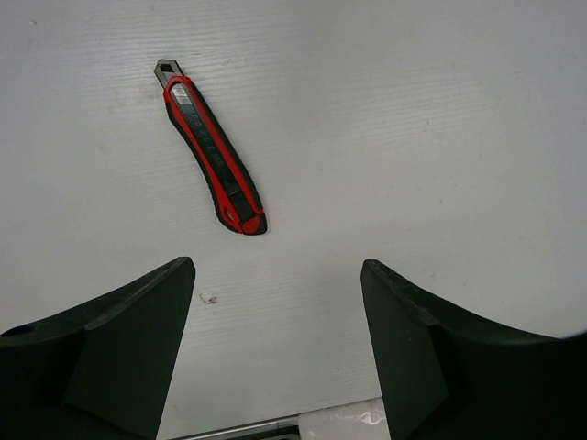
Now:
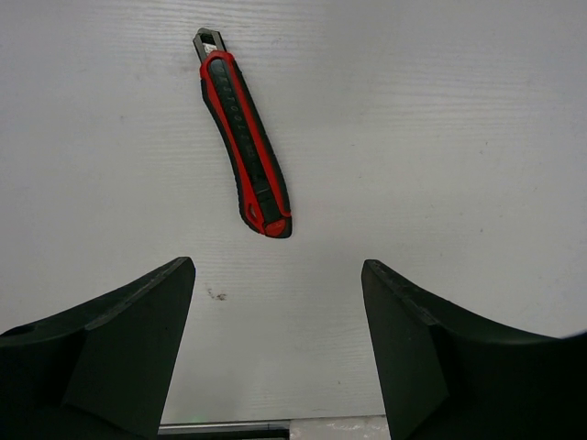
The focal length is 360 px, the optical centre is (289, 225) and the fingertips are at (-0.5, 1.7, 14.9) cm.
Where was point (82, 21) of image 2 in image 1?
[56, 69]
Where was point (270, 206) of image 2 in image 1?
[243, 206]
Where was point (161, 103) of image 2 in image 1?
[134, 129]
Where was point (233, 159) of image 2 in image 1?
[203, 167]
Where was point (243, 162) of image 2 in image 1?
[213, 169]
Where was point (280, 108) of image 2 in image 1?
[239, 119]
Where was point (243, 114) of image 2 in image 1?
[207, 128]
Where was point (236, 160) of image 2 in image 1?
[206, 168]
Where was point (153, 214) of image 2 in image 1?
[137, 229]
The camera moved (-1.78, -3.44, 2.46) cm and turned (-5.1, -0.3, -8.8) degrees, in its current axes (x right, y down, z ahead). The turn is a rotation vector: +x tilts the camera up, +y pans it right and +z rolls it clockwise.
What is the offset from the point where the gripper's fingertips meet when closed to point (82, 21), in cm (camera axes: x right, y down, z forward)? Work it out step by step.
In image 1: (56, 69)
Lens distortion: small
Without the rotation = (56, 69) rotated by (5.1, 0.3, 8.8) degrees = (78, -6)
Disparity in y = -6 - 21 = -27 px
Pixels from centre = -6 - 225 = -231 px
Depth = (focal length × move down - pixels from centre × move ahead) / disparity = (360 × (-3.44) - (-231) × 2.46) / (-27) = (-1238.4 - (-568.26)) / (-27) = -670.14 / (-27) = 24.8 cm
Right of the camera ≈ -14.5 cm
Down from the camera ≈ -14.3 cm
From the fingertips = (right, down, depth) - fingertips = (-14.5, -14.3, 24.8) - (-0.5, 1.7, 14.9) = (-14.0, -16.0, 9.9) cm
Between the fingers? no
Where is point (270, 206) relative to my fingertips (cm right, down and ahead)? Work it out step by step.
In image 1: (243, 206)
Lens distortion: small
Without the rotation = (243, 206) rotated by (5.1, 0.3, 8.8) degrees = (250, 167)
Disparity in y = 167 - 206 = -39 px
Pixels from centre = 167 - 225 = -58 px
Depth = (focal length × move down - pixels from centre × move ahead) / disparity = (360 × (-3.44) - (-58) × 2.46) / (-39) = (-1238.4 - (-142.68)) / (-39) = -1095.72 / (-39) = 28.1 cm
Right of the camera = (x - centre x) × depth / focal length = (270 - 289) × 28.1 / 360 = -1.5 cm
Down from the camera = (y - centre y) × depth / focal length = (206 - 225) × 28.1 / 360 = -1.5 cm
From the fingertips = (right, down, depth) - fingertips = (-1.5, -1.5, 28.1) - (-0.5, 1.7, 14.9) = (-1.0, -3.2, 13.2) cm
Between the fingers? no
